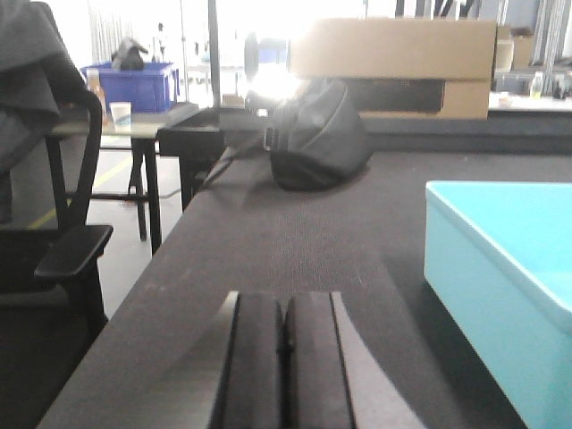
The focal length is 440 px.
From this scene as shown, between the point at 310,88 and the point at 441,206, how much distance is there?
0.525 meters

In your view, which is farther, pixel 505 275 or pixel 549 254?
pixel 549 254

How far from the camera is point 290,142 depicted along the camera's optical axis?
723 mm

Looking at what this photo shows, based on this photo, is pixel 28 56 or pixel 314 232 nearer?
pixel 314 232

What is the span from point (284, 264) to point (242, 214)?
16.4 centimetres

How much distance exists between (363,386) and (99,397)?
292 mm

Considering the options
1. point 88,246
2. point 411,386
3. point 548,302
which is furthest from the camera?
point 88,246

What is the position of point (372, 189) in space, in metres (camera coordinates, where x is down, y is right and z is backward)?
(-0.009, 0.163, -0.751)

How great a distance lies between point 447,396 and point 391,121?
75.4 centimetres

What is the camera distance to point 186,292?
43.9cm

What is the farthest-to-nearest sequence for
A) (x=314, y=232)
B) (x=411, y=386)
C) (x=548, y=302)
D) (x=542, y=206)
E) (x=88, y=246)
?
(x=88, y=246) > (x=314, y=232) > (x=542, y=206) > (x=411, y=386) > (x=548, y=302)

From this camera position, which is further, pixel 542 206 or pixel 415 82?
pixel 415 82

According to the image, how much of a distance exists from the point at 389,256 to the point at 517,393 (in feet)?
0.771

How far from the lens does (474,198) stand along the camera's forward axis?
1.503 feet

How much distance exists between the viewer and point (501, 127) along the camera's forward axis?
39.06 inches

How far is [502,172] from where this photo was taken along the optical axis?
834 millimetres

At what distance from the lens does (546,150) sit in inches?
38.53

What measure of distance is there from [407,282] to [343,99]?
44.1 centimetres

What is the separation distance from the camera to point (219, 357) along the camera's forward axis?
86 millimetres

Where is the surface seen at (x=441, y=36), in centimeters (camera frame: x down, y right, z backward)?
(-35.8, 37.3, -100.0)

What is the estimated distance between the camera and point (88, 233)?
89.0cm

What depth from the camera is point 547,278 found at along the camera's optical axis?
46.7 centimetres

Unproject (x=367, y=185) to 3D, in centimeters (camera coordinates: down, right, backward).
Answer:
(-1.7, 16.1, -77.6)
